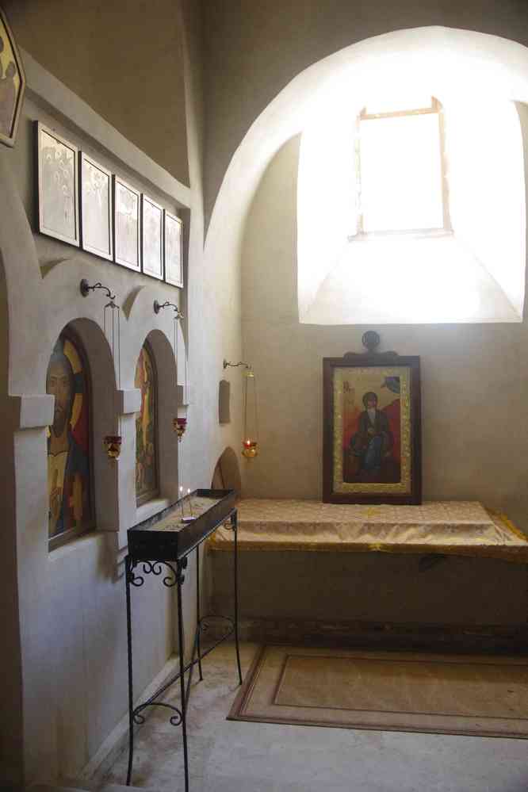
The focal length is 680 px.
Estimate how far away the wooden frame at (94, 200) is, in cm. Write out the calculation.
Opposite edges: (95, 161), (97, 256)
True size ≈ 39.5 cm
Apparent size = √((97 - 95)² + (256 - 161)²) = 95 px
Depth = focal length × true size / apparent size = 680 × 39.5 / 95 = 282.7 cm
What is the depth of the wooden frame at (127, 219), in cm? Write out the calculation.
Opposite edges: (127, 183), (127, 268)
True size ≈ 39.0 cm
Apparent size = 268 - 183 = 85 px
Depth = focal length × true size / apparent size = 680 × 39.0 / 85 = 312.0 cm
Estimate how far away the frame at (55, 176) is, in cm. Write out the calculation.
Opposite edges: (38, 122), (77, 246)
True size ≈ 48.3 cm
Apparent size = √((77 - 38)² + (246 - 122)²) = 130 px
Depth = focal length × true size / apparent size = 680 × 48.3 / 130 = 252.6 cm
